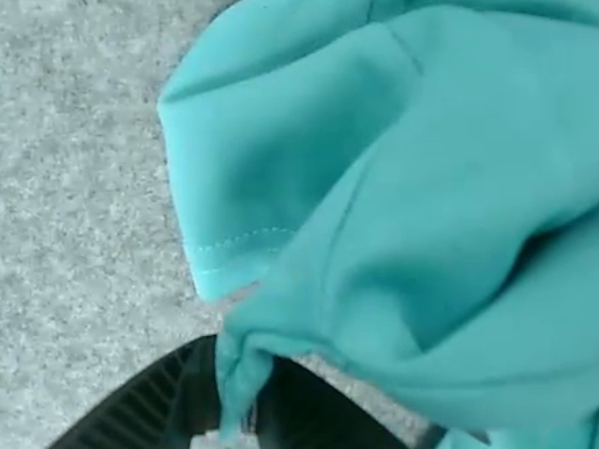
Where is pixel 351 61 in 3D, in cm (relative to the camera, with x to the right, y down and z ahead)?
(1.1, -3.3, 12.7)

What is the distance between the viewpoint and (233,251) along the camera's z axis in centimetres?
14.1

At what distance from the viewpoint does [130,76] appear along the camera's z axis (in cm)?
14.5

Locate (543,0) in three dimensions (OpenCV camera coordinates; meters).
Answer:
(0.049, -0.045, 0.130)

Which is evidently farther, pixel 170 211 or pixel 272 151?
pixel 170 211

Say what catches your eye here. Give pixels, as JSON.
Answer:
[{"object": "teal shirt", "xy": [444, 193]}]

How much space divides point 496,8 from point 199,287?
9.1cm

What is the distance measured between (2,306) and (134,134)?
0.060 m

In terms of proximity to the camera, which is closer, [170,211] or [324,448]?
[324,448]

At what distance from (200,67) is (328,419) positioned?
78 mm

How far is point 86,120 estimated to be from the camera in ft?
0.483

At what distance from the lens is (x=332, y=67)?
128 mm

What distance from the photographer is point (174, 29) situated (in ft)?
0.466

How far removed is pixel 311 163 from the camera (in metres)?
0.135

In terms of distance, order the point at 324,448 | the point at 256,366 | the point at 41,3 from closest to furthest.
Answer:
1. the point at 324,448
2. the point at 256,366
3. the point at 41,3

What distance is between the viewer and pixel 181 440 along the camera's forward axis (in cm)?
10.6

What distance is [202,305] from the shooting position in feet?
0.529
